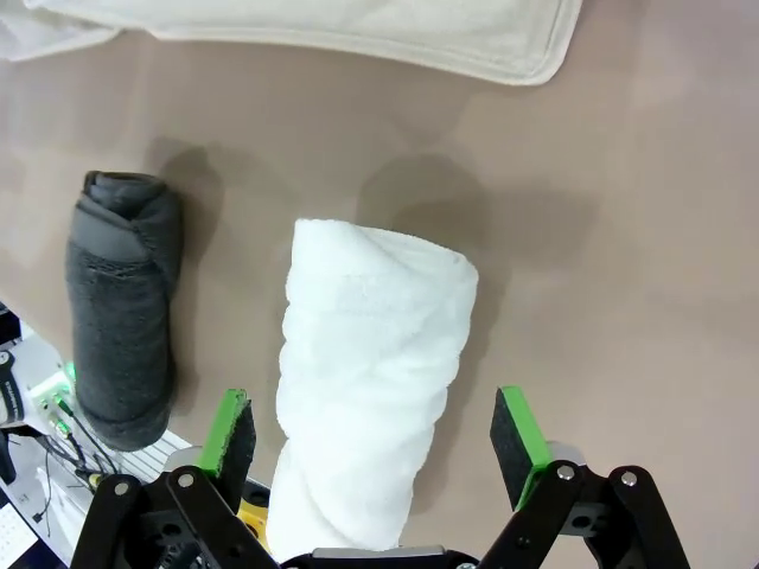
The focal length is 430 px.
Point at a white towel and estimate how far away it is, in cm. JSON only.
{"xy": [369, 379], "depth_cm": 16.5}
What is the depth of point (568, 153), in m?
0.183
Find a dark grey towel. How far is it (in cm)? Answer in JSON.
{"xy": [122, 311], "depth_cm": 22.7}
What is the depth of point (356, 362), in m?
0.164
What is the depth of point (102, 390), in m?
0.240
